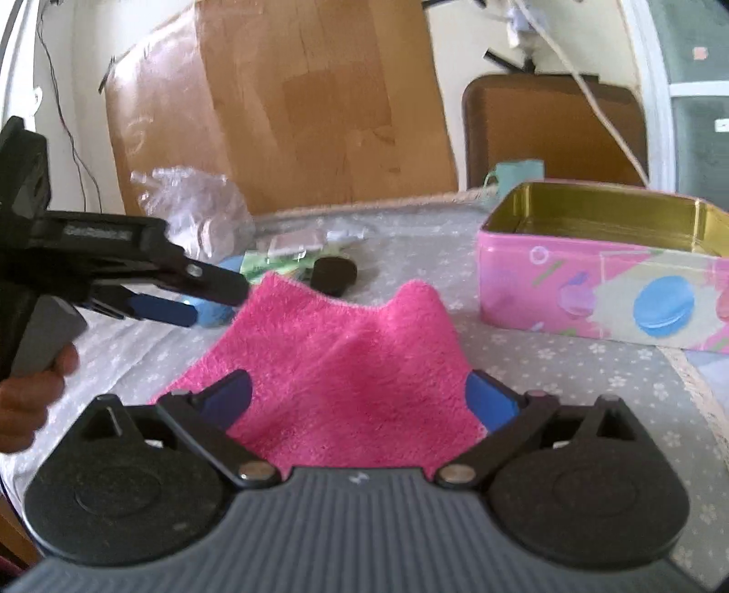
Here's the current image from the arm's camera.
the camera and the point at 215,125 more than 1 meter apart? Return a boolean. false
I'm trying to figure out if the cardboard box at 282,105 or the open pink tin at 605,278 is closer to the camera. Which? the open pink tin
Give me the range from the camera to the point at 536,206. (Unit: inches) approximately 17.1 inches
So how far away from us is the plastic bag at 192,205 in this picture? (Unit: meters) approximately 0.562 meters
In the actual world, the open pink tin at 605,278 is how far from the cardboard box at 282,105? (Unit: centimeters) approximately 55.5 centimeters
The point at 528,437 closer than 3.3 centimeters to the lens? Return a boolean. false
